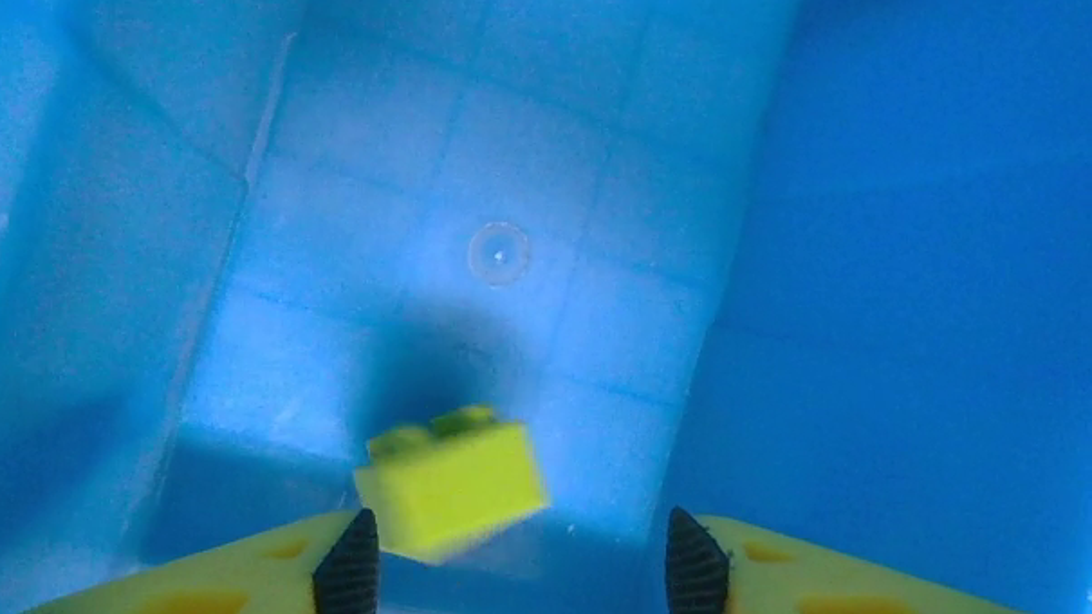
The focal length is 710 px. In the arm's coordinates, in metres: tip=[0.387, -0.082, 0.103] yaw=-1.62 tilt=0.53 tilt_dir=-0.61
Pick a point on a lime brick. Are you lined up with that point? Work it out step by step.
Lime brick: at (455, 481)
Going straight down, the gripper lands at: (448, 452)
Offset right in the picture ~ 0.001 m
Offset up in the picture ~ -0.006 m
Picture right, in the arm's axes = (cos(yaw), sin(yaw)) = (cos(-1.62), sin(-1.62)) = (-0.049, -0.999)
Picture up, in the arm's axes = (-sin(yaw), cos(yaw)) = (0.999, -0.049)
Move = offset right * picture right + offset up * picture up = 0.001 * (-0.049, -0.999) + (-0.006) * (0.999, -0.049) = (-0.006, -0.001) m
Target = tip + move = (0.387, -0.082) + (-0.006, -0.001) = (0.381, -0.083) m
Distance to move = sqrt((-0.006)**2 + (-0.001)**2) = 0.006 m
Lined up (within 0.02 m)? 0.006 < 0.02, so yes
